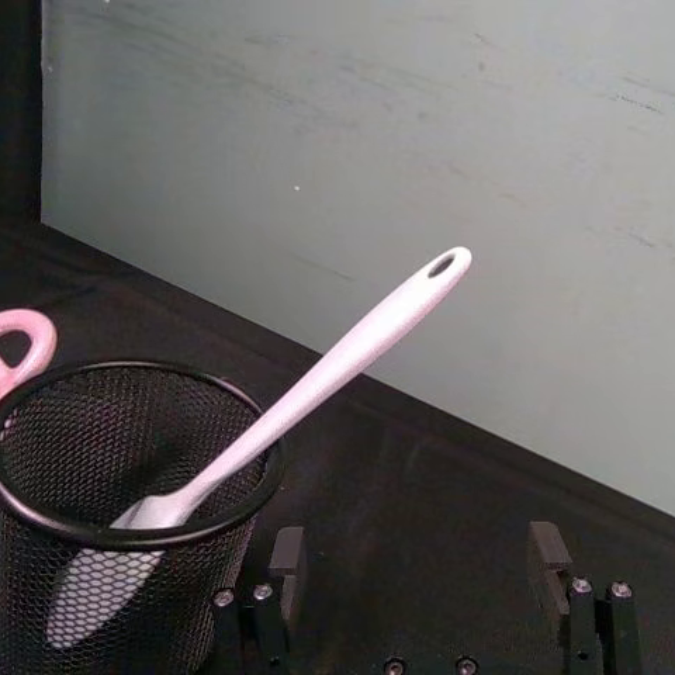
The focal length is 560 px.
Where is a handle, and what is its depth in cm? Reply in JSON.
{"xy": [412, 301], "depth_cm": 18.2}
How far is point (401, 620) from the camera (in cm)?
27.5
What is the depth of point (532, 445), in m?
0.765
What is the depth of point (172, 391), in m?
0.213
